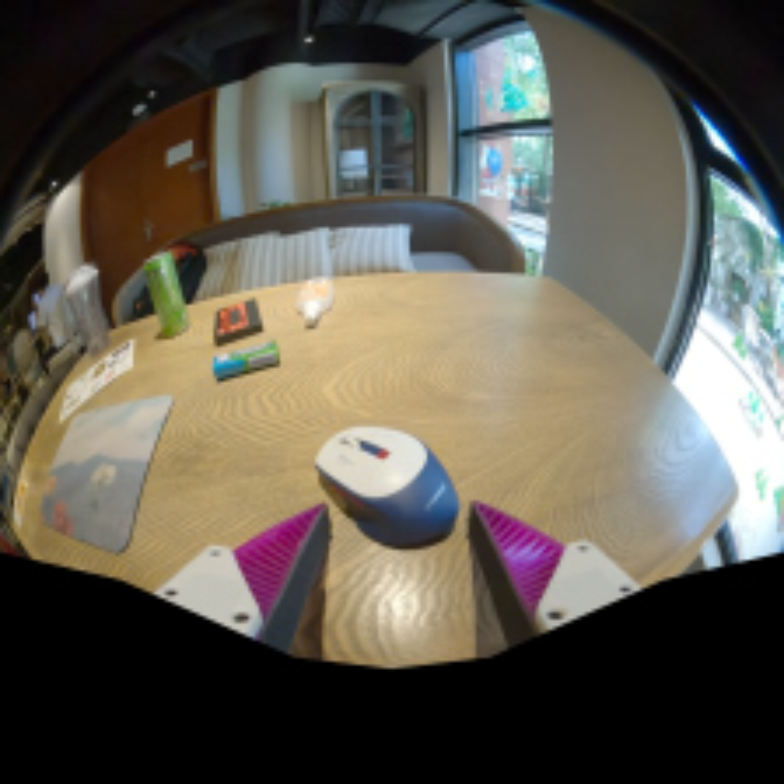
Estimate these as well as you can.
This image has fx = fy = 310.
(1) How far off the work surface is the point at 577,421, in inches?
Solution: ~0.0 in
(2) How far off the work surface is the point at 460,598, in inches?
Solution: ~0.0 in
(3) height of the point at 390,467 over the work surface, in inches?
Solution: ~1.5 in
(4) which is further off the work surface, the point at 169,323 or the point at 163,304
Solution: The point at 163,304
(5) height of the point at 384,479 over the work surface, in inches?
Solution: ~1.5 in
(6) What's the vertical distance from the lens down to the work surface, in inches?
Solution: ~7.7 in
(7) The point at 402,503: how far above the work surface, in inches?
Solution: ~1.3 in
